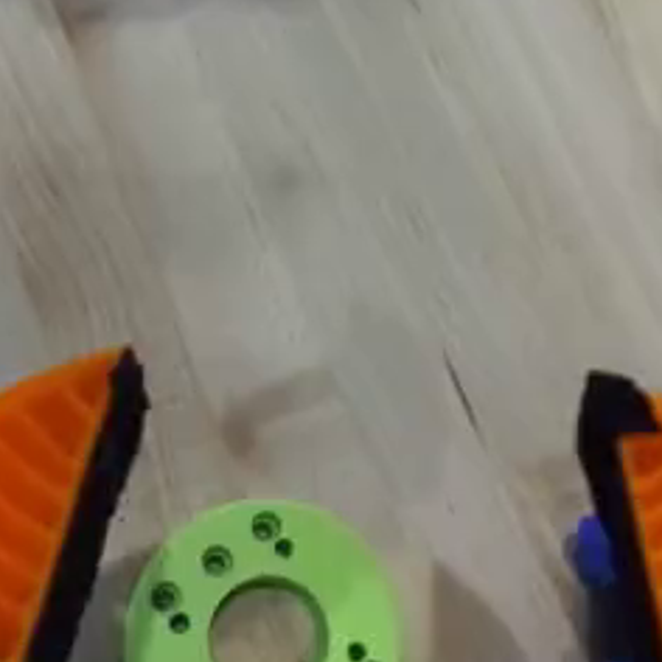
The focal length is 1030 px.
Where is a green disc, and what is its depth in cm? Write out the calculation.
Location: (262, 643)
Edges: (130, 608), (396, 620)
Span in pixels = √((396 - 130)² + (620 - 608)²) = 266 px
Physical span ≈ 8.4 cm
Distance from the camera = focal length × physical span / span in pixels = 1030 × 8.4 / 266 = 32.5 cm
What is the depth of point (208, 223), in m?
0.386
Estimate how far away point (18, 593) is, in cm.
15.7
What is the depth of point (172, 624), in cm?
32.1
